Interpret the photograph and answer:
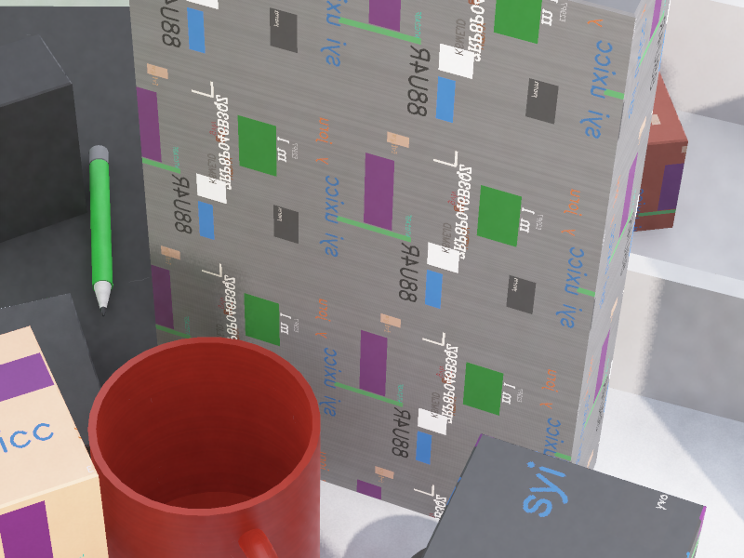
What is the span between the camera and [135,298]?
36.68 inches

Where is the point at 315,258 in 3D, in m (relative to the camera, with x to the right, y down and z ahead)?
(-0.021, -0.008, 0.763)

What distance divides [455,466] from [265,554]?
0.12 meters

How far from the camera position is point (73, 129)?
92.9 cm

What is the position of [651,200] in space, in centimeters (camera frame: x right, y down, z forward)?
(13.1, -3.7, 94.9)

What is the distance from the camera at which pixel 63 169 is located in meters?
0.94

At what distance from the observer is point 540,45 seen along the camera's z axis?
0.65 meters

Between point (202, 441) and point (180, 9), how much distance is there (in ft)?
0.66

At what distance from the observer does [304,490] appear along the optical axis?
2.459 ft

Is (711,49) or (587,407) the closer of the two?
(587,407)

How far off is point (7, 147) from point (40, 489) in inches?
12.85

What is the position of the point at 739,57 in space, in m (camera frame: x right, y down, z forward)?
(0.180, -0.109, 0.990)

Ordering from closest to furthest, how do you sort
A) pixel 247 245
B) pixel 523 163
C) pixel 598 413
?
1. pixel 523 163
2. pixel 247 245
3. pixel 598 413

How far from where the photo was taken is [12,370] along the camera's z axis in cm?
65.4

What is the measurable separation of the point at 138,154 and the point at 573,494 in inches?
18.03

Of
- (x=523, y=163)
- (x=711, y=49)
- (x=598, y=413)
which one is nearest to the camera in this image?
(x=523, y=163)

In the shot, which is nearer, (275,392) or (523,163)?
(523,163)

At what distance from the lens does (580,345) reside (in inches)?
29.14

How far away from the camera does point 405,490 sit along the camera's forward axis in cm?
84.1

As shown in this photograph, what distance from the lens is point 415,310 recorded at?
0.76 m

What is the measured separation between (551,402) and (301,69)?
0.17m

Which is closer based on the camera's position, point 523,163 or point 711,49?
point 523,163

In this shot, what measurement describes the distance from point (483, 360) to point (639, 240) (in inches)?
8.54
